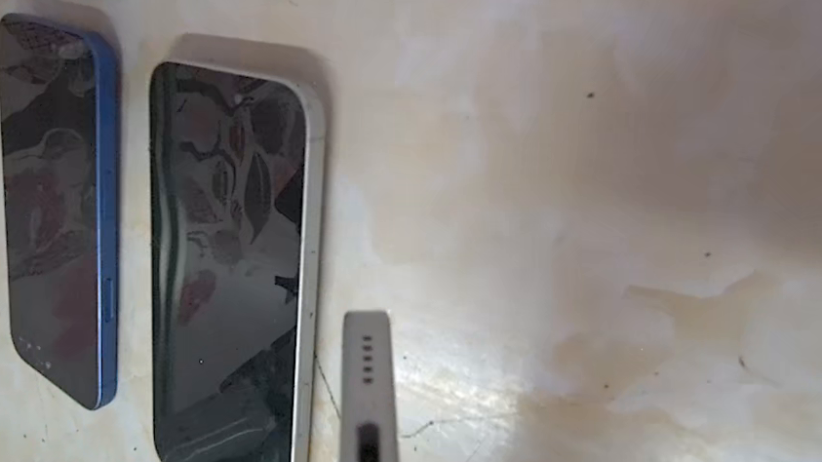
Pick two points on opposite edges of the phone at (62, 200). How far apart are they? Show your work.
Real span: about 14.5 cm
Endpoints: (56, 25), (70, 397)
Span in the image = sqrt((70 - 56)^2 + (397 - 25)^2) = 372 px
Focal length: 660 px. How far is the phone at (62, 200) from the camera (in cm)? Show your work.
Distance = focal length * real span / span in the image = 660 * 14.5 / 372 = 25.7 cm
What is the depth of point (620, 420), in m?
0.154
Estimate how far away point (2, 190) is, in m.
0.286
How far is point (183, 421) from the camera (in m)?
0.238
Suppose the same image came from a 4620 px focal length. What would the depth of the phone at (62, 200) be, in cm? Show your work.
Distance = focal length * real span / span in the image = 4620 * 14.5 / 372 = 180.1 cm
